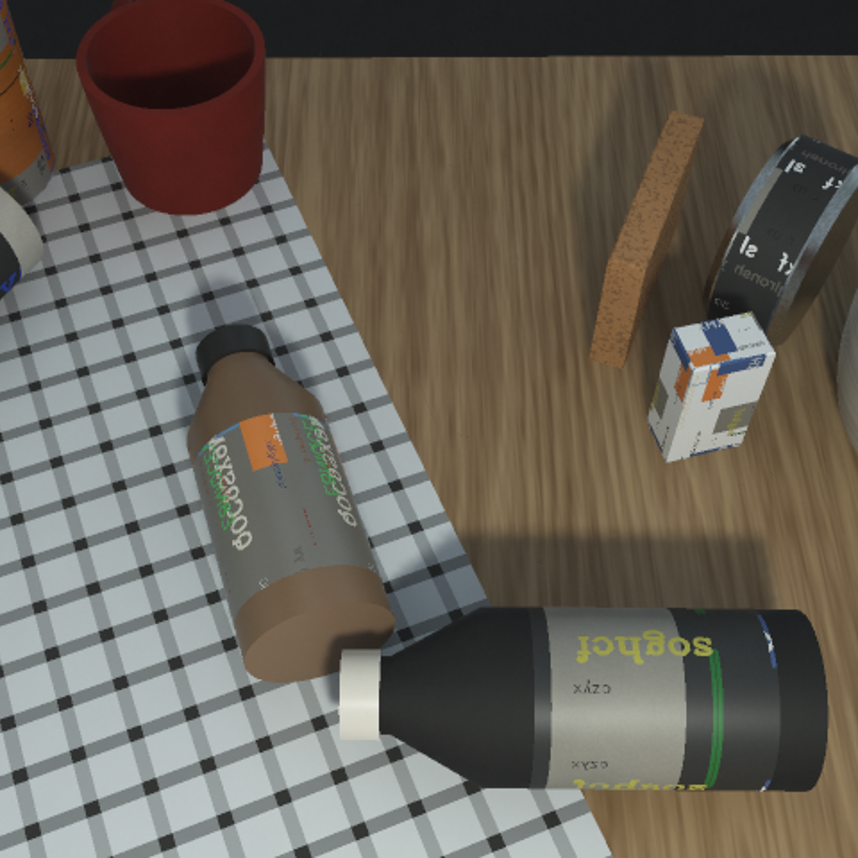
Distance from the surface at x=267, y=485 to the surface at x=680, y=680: 155 millimetres
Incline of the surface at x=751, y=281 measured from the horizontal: 71 degrees
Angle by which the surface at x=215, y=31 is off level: 85 degrees
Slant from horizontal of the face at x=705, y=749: 55 degrees
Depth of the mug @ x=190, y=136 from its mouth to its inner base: 62 millimetres
